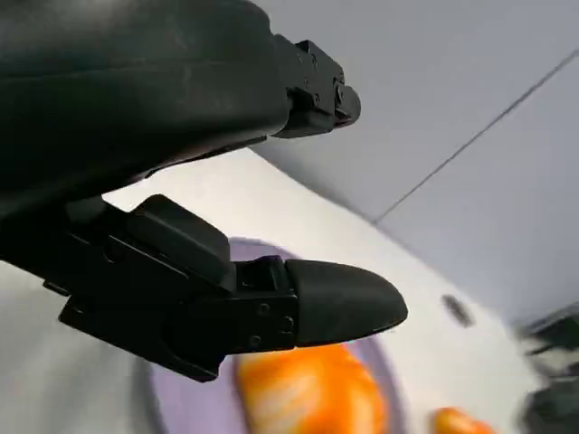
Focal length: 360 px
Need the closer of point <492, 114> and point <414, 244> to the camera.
point <492, 114>

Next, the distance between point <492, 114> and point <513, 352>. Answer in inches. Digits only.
13.4

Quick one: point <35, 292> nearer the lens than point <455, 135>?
Yes.

